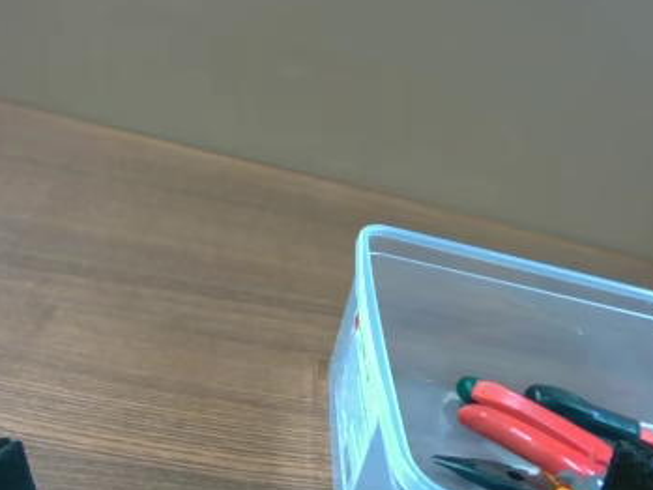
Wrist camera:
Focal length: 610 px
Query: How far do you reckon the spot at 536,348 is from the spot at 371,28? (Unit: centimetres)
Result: roughly 32.8cm
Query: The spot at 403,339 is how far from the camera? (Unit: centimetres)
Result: Depth: 37.2cm.
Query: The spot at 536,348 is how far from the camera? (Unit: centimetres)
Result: Its depth is about 38.0cm.
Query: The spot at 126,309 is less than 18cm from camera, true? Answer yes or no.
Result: no
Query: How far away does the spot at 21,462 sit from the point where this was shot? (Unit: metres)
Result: It's about 0.093m away.
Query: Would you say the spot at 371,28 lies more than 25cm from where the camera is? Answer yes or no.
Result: yes
